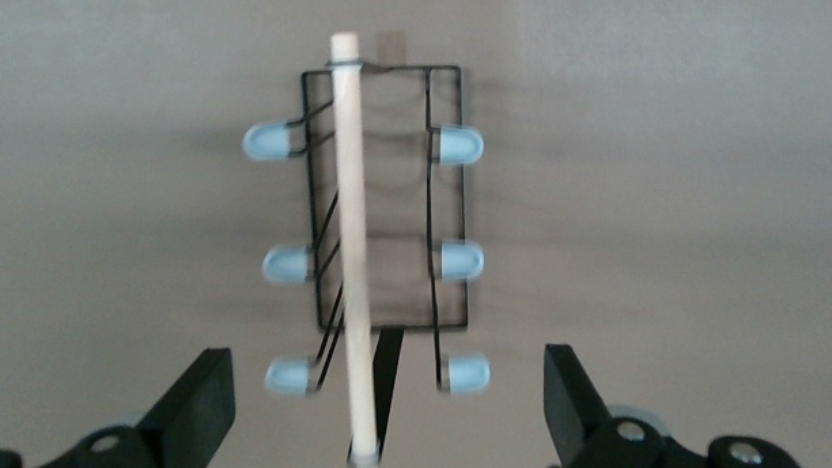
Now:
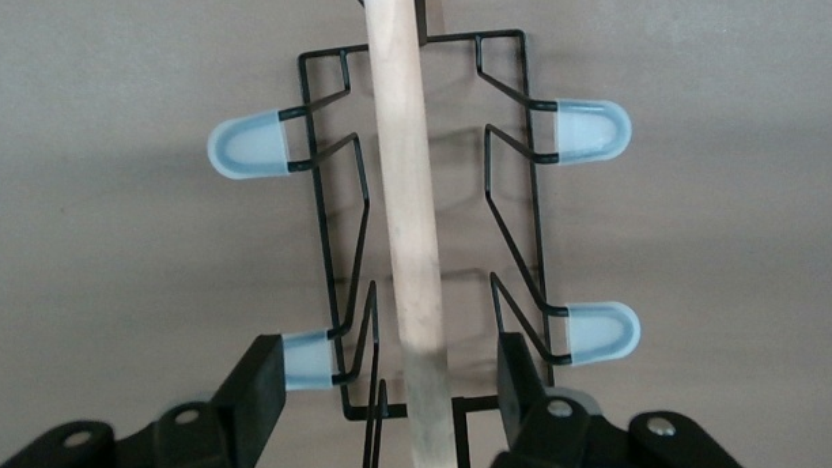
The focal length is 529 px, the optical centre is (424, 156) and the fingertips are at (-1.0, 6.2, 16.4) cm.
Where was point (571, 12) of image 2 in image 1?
[496, 55]
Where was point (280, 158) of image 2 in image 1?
[285, 150]
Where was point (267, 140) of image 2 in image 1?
[277, 139]
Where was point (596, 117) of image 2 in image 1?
[464, 139]
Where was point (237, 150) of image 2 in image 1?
[259, 143]
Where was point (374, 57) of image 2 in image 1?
[335, 109]
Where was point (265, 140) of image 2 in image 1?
[276, 139]
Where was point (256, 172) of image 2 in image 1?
[269, 157]
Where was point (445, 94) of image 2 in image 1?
[405, 106]
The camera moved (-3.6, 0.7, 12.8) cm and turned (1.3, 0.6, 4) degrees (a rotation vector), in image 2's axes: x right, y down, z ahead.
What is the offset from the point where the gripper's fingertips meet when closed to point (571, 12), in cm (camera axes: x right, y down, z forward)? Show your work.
Same point in image 1: (496, 55)
Lens distortion: small
Without the rotation = (496, 55) rotated by (-1.3, -0.6, -4) degrees = (483, 63)
Shift in x = 483 - 571 = -88 px
Pixels from centre = 483 - 424 = 59 px
Depth = (focal length · move right - pixels from centre · move ahead) / shift = (529 · (-3.6) - 59 · 12.8) / (-88) = (-1904.4 - 755.2) / (-88) = -2659.6 / (-88) = 30.2 cm
Right of the camera = (x - centre x) · depth / focal length = (571 - 424) · 30.2 / 529 = 8.4 cm
Down from the camera = (y - centre y) · depth / focal length = (12 - 156) · 30.2 / 529 = -8.2 cm
From the fingertips = (right, down, depth) - fingertips = (8.4, -8.2, 30.2) - (-1.0, 6.2, 16.4) = (9.4, -14.4, 13.8) cm
Is that point where the fingertips would close? no
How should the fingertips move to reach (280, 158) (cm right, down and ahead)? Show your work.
Same point in image 1: (285, 150)
Lens distortion: small, but the parallax is too slight for a reliable depth
Depth by eye ≈ 16.4 cm
Right of the camera = (x - centre x) · depth / focal length = (280 - 424) · 16.4 / 529 = -4.5 cm
Down from the camera = (y - centre y) · depth / focal length = (158 - 156) · 16.4 / 529 = 0.1 cm
From the fingertips = (right, down, depth) - fingertips = (-4.5, 0.1, 16.4) - (-1.0, 6.2, 16.4) = (-3.5, -6.1, 0.0) cm
Is that point where the fingertips would close? no
